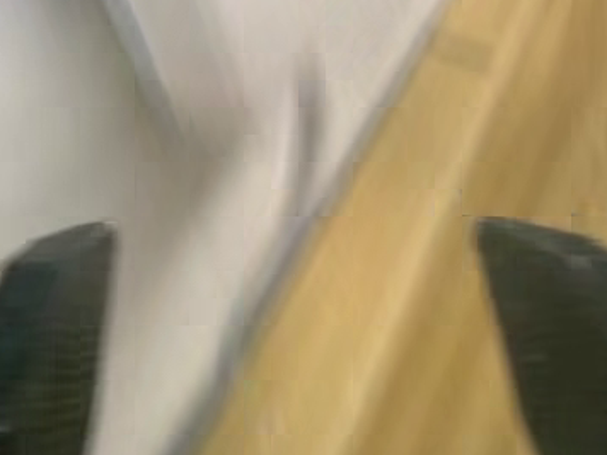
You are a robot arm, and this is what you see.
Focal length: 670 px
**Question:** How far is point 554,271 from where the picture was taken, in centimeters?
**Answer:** Roughly 8.1 cm.

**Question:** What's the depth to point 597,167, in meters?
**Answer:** Approximately 0.374 m.

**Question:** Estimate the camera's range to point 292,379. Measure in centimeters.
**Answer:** Maybe 29.7 cm.

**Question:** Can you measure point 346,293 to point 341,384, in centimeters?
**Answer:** They're about 4.6 cm apart.

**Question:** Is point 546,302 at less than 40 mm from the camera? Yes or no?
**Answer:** no

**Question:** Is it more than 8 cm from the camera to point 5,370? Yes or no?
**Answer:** no

